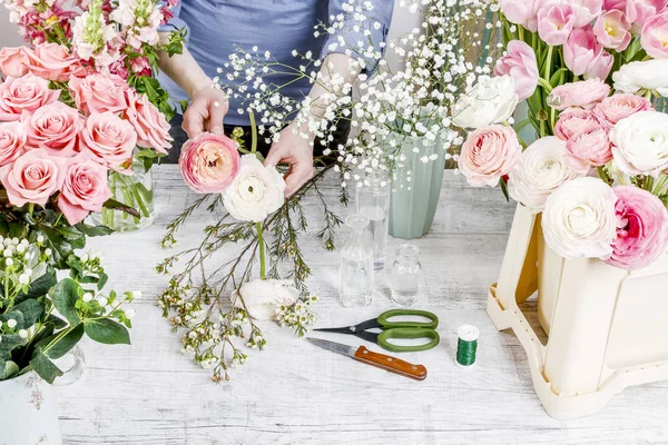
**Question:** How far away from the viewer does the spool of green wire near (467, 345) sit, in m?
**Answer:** 1.570 m.

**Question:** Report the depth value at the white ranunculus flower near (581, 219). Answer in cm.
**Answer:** 135.7 cm.

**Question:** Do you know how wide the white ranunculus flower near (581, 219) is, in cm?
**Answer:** 8.7 cm.

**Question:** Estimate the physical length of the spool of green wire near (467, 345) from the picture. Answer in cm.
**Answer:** 5.4 cm.

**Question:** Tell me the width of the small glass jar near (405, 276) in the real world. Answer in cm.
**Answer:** 4.2 cm.

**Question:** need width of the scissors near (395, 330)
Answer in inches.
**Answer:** 2.3 in.

